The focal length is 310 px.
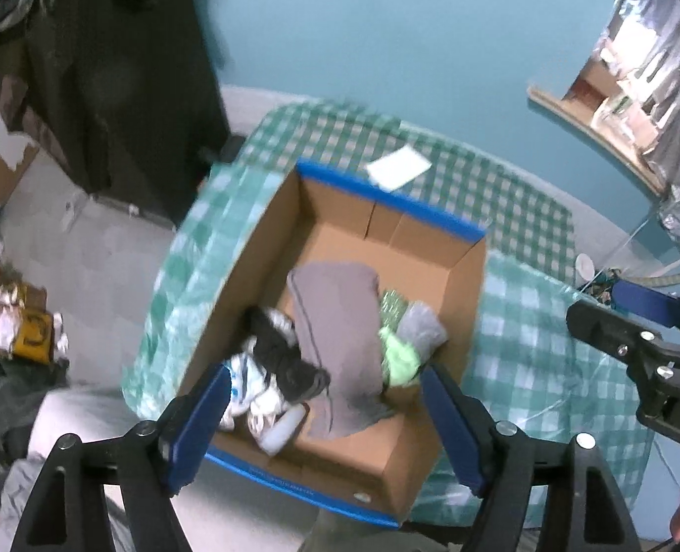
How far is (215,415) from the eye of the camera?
0.298ft

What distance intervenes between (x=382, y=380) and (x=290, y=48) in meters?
0.930

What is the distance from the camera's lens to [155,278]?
108.1 centimetres

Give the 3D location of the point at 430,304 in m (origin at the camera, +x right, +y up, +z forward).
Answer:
(0.116, -0.036, 0.376)

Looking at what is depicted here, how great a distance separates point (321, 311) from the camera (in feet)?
1.075

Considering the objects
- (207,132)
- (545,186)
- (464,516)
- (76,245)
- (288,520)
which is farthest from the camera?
(76,245)

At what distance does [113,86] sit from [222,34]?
42.0 centimetres

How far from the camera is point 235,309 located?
297mm

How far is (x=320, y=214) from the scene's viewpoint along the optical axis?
0.393 meters

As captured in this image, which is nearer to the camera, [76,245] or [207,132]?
[207,132]

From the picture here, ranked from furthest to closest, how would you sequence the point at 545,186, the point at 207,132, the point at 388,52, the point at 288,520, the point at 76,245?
the point at 76,245 → the point at 207,132 → the point at 545,186 → the point at 388,52 → the point at 288,520

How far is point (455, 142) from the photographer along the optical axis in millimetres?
885

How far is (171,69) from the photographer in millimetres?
643

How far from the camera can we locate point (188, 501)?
0.484m

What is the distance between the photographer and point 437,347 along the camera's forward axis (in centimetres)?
30.5

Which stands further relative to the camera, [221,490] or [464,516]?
[221,490]

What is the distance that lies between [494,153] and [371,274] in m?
0.794

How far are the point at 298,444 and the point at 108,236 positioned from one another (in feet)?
4.593

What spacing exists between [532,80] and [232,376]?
3.041ft

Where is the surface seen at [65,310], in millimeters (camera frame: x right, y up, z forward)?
(-1291, -154, 987)

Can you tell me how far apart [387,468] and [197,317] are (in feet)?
0.951

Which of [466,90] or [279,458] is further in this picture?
[466,90]

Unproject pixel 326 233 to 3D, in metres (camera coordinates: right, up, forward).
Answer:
(-0.017, 0.057, 0.402)
